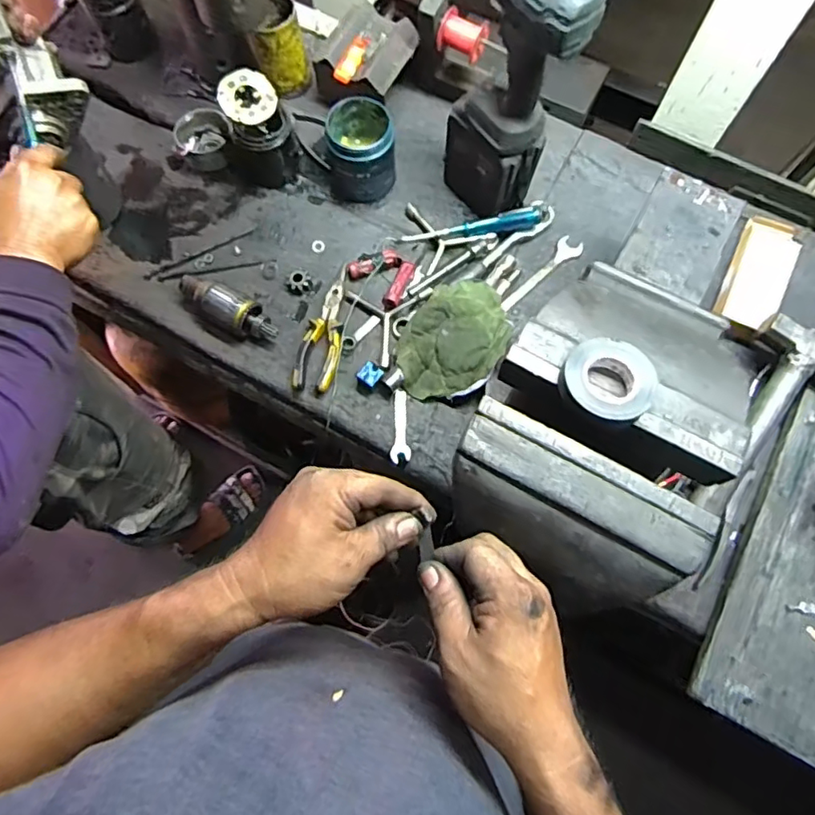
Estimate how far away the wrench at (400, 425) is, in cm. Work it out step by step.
Edge pixels: (400, 388), (400, 466)
True size across the line of sight ≈ 9.8 cm
Apparent size = 466 - 388 = 78 px
Focal length ≈ 580 px
Distance from the camera = focal length * true size / apparent size = 580 * 9.8 / 78 = 72.9 cm
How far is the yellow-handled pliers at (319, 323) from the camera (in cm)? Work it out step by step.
Edge pixels: (346, 265), (294, 391)
True size across the line of sight ≈ 18.1 cm
Apparent size = sqrt((346 - 294)^2 + (391 - 265)^2) = 136 px
Distance from the camera = focal length * true size / apparent size = 580 * 18.1 / 136 = 77.2 cm
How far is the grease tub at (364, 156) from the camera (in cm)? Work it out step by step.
Edge pixels: (356, 96), (364, 203)
True size across the line of sight ≈ 14.9 cm
Apparent size = sqrt((364 - 356)^2 + (203 - 96)^2) = 107 px
Distance from the camera = focal length * true size / apparent size = 580 * 14.9 / 107 = 80.8 cm
